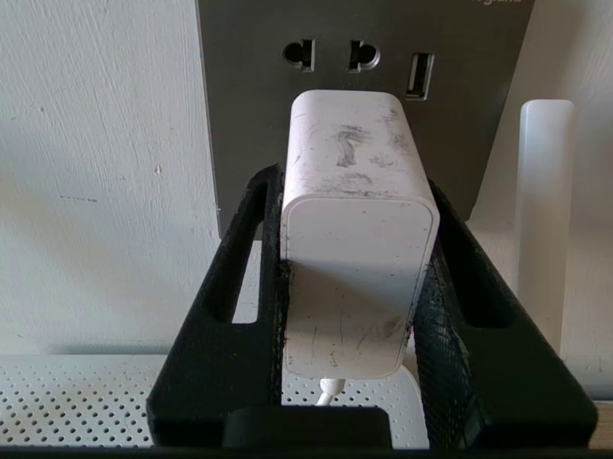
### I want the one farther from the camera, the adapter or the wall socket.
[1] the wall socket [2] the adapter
1

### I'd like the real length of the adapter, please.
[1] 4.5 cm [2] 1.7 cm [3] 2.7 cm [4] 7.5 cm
4

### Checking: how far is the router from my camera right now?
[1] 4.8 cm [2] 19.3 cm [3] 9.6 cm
2

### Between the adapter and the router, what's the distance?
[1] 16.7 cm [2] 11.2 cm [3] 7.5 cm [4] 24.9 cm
1

